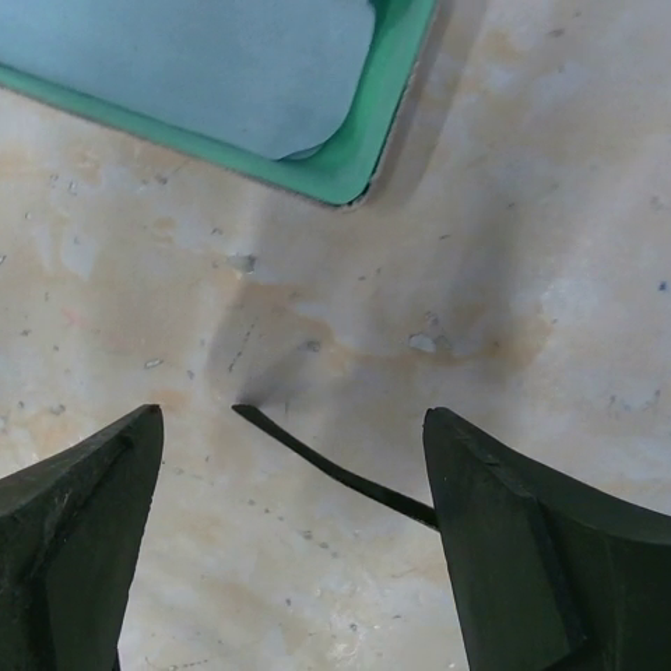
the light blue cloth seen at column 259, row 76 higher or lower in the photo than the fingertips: higher
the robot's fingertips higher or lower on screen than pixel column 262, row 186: lower
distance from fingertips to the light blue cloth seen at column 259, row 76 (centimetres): 8.8
